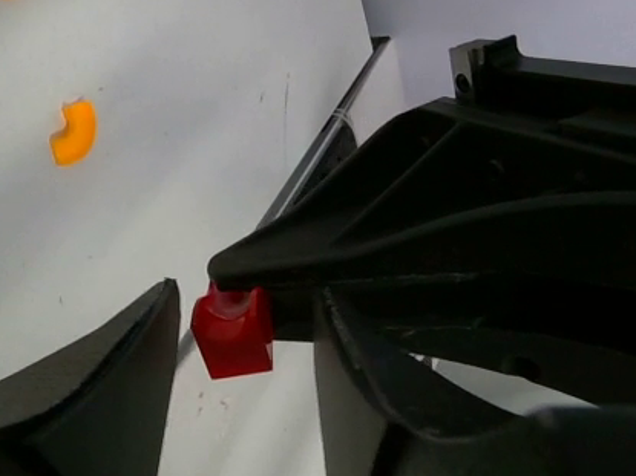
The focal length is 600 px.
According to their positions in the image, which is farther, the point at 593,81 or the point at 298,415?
the point at 298,415

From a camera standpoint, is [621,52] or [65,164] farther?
[621,52]

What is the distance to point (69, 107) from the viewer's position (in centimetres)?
34.9

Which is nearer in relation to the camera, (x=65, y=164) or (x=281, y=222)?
(x=281, y=222)

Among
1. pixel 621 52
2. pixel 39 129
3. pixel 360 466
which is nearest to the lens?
pixel 360 466

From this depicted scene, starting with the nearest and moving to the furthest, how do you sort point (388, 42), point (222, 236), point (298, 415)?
1. point (222, 236)
2. point (298, 415)
3. point (388, 42)

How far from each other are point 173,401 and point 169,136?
0.201 meters

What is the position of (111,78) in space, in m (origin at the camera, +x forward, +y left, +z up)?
(0.381, 0.136, 0.105)

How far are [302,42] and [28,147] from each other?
350 millimetres

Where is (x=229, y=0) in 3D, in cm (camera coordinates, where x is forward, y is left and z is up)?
(49.2, 7.4, 19.9)

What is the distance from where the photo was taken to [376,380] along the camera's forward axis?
0.088 meters

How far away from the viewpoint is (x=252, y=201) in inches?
21.36

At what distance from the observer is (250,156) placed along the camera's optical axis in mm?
535

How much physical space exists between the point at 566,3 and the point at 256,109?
1.328 ft

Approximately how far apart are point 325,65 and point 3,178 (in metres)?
0.417

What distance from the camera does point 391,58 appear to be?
808 mm

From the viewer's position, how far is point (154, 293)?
0.133 m

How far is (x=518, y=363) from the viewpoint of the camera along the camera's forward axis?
0.475ft

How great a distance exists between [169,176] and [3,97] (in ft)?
0.472

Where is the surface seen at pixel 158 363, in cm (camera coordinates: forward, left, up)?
(11.8, 3.2, -2.5)

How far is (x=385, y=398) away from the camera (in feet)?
0.262

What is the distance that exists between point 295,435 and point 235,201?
0.289 metres

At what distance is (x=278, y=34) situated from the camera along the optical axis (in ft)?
1.848
